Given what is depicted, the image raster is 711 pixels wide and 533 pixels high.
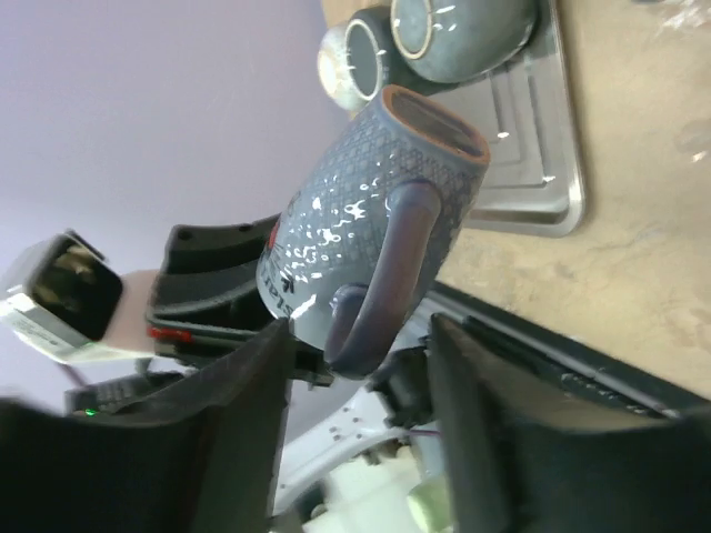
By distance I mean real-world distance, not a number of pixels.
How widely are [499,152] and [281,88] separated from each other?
0.400 meters

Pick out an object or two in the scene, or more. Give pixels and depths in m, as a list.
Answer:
- handle (394,255): 0.126 m

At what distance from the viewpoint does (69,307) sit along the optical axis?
0.195 metres

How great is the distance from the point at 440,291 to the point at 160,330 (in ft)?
1.571

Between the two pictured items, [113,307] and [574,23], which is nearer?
[113,307]

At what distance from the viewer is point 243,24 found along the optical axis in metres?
0.631

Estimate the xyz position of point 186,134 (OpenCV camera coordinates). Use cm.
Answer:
(-26.1, -20.3, 63.6)

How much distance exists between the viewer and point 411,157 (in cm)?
13.3

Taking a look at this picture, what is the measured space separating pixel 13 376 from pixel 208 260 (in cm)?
61.3

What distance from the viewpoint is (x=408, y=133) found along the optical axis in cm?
13.3

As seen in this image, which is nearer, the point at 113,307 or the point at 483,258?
the point at 113,307

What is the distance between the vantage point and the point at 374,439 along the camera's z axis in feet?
1.652

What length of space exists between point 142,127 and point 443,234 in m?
0.608

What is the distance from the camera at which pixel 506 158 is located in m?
0.409

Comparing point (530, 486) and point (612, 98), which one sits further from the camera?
point (612, 98)

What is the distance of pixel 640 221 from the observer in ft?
1.017

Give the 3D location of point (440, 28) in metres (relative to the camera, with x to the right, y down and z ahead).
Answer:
(0.052, -0.168, 0.298)

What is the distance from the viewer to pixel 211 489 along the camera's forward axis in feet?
0.295
